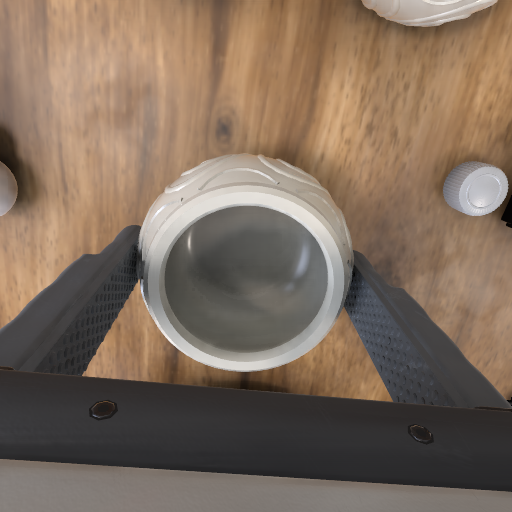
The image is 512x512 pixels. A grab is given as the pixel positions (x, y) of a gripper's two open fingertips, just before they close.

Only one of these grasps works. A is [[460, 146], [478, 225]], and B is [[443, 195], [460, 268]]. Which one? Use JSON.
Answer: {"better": "A", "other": "finger_hits_object"}

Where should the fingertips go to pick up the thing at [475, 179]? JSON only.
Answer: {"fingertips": [[450, 226], [491, 144]]}

